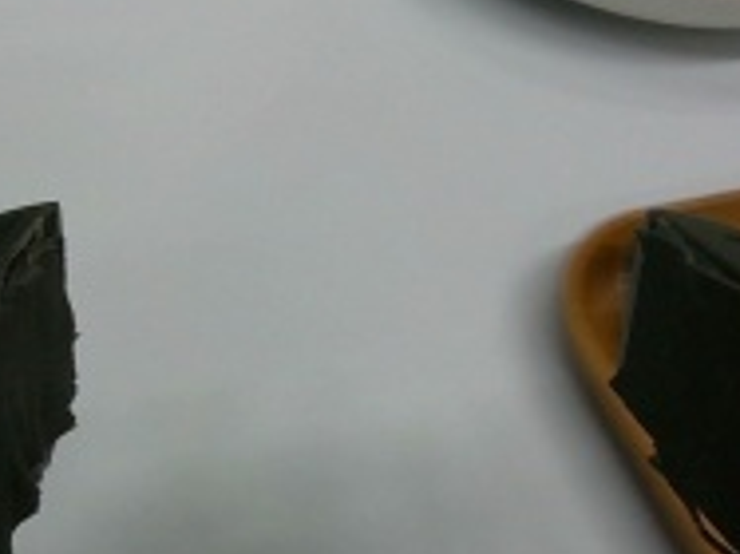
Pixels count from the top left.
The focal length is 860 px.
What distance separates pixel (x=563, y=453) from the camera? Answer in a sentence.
Pixel (x=563, y=453) appears at a camera distance of 19.0 centimetres.

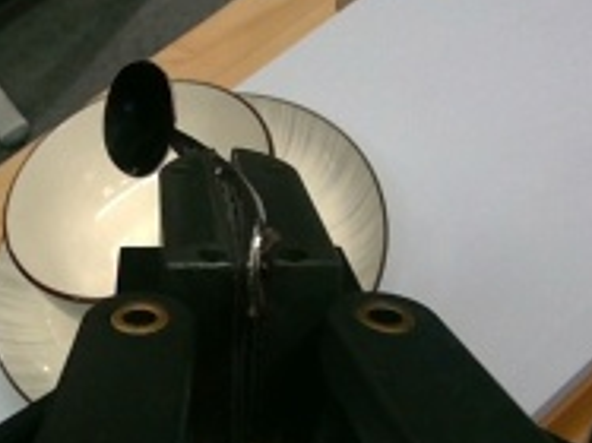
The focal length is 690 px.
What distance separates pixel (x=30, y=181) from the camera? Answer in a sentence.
Pixel (x=30, y=181) appears at a camera distance of 28.0 centimetres.

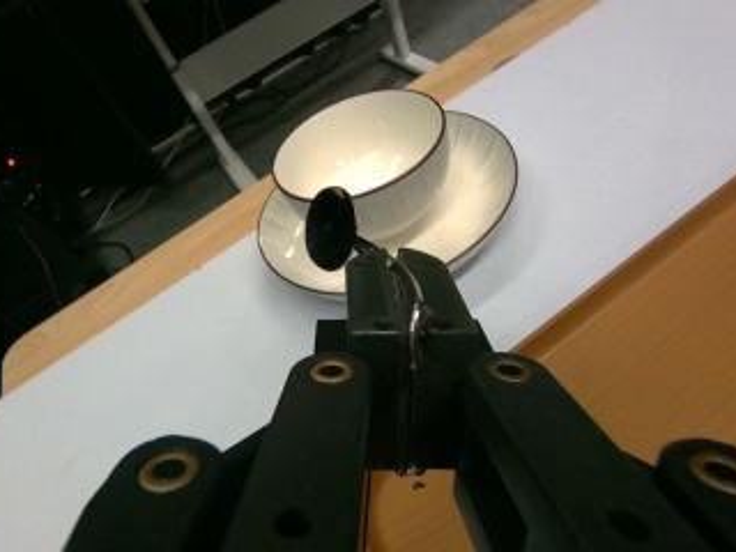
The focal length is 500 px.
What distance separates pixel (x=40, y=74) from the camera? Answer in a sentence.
Pixel (x=40, y=74) appears at a camera distance of 144.1 centimetres.

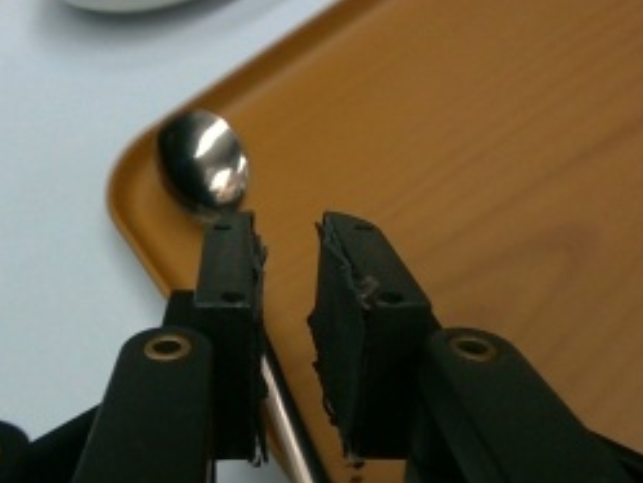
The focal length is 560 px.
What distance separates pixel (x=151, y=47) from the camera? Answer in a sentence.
Pixel (x=151, y=47) appears at a camera distance of 28.5 centimetres.

